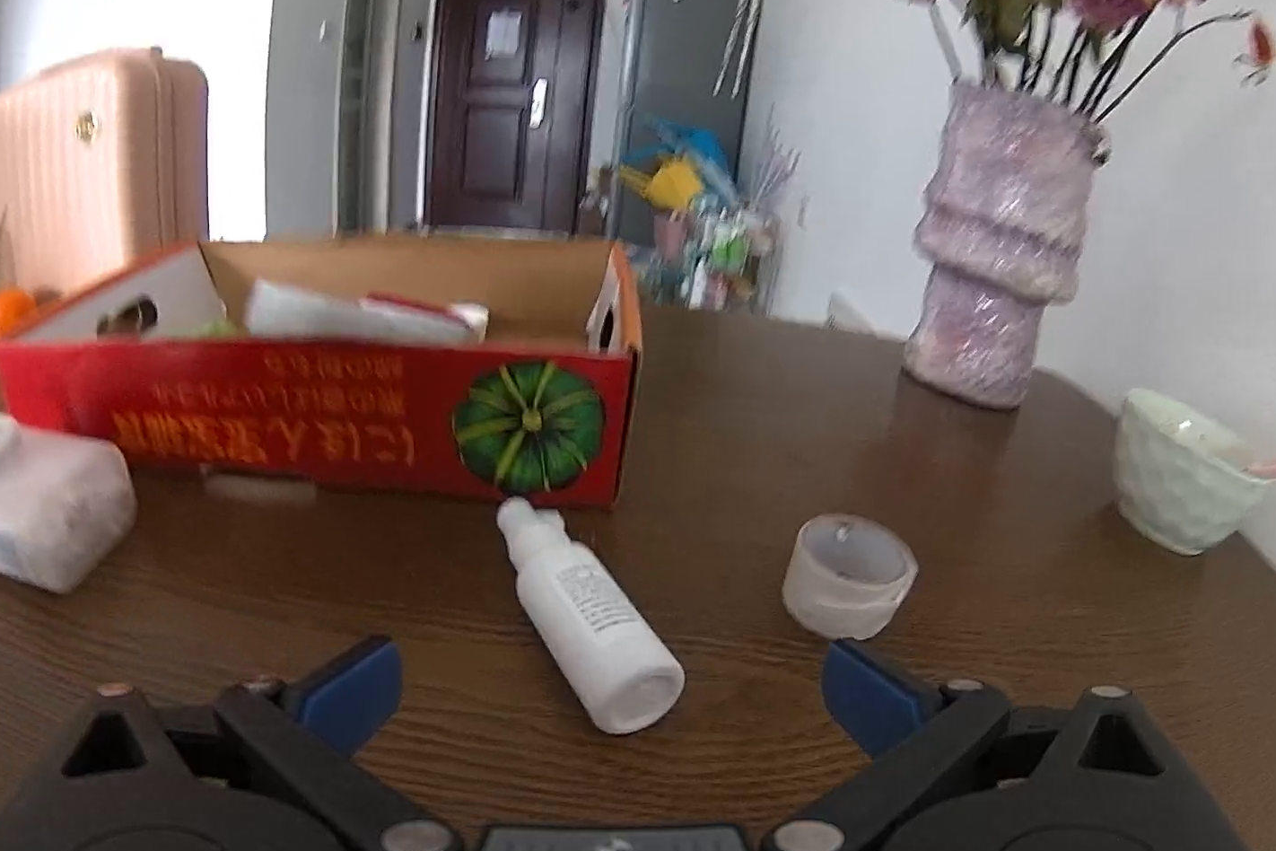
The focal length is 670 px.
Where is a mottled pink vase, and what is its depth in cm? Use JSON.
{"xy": [1005, 224], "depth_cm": 38.2}
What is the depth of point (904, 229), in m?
1.069
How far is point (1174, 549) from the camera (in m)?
0.300
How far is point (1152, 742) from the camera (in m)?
0.061
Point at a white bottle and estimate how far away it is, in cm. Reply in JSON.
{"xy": [621, 670], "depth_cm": 17.1}
